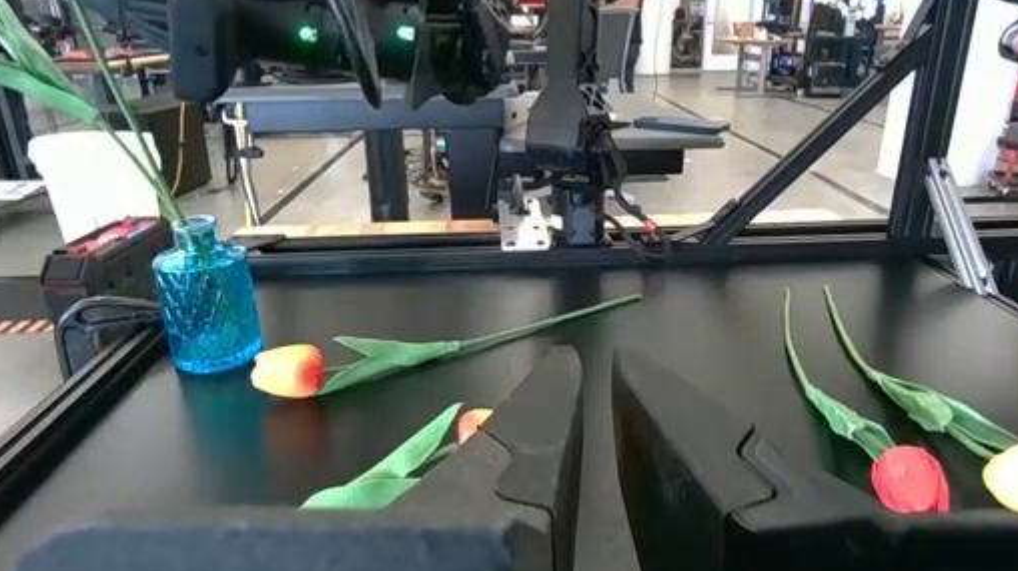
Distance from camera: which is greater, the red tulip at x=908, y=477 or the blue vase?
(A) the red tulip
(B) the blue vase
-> B
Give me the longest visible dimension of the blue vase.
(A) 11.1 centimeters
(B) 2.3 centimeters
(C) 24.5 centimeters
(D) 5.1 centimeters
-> A
